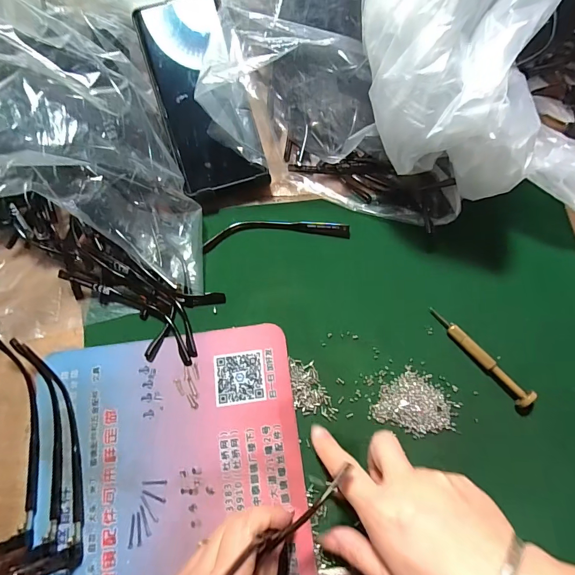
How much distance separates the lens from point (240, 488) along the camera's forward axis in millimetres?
268

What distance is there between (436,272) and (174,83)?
0.909 ft

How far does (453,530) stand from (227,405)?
0.16 metres

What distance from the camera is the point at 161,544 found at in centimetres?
25.9

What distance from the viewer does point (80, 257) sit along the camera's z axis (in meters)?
0.32

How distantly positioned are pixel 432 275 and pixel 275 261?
13.3 cm

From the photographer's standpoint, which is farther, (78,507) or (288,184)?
(288,184)

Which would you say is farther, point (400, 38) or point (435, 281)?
point (435, 281)

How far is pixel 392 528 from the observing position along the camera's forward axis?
205 mm

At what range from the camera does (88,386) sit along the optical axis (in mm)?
294

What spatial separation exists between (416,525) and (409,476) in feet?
0.09

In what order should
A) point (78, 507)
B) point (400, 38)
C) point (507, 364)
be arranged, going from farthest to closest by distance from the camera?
1. point (507, 364)
2. point (78, 507)
3. point (400, 38)

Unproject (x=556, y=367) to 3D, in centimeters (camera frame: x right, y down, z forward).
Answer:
(20.7, 6.2, 28.6)

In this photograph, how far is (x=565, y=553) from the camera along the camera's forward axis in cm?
24.6

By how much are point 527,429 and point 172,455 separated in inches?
10.39

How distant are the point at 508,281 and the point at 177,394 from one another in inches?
11.15

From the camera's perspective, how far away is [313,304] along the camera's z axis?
0.31 m

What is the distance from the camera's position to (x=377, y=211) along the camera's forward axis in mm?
330

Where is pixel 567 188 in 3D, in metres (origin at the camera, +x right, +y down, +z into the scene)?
(0.215, -0.076, 0.287)

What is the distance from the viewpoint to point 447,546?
19.2 centimetres

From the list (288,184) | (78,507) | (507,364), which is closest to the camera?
(78,507)

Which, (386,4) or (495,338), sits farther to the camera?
(495,338)

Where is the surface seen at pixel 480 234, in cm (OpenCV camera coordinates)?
(16.6, -4.6, 32.1)
